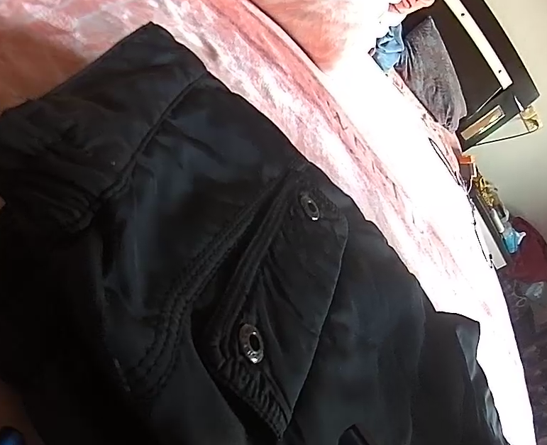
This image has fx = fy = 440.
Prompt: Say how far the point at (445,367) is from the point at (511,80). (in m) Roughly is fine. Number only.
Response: 2.04

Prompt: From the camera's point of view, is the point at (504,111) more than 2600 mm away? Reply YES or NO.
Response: NO

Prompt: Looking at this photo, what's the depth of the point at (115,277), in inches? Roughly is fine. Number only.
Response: 4

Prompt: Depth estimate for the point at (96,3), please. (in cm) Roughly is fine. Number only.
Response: 25

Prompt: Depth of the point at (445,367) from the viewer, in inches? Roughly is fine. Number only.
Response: 10

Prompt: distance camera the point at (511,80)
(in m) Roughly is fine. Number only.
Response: 1.80

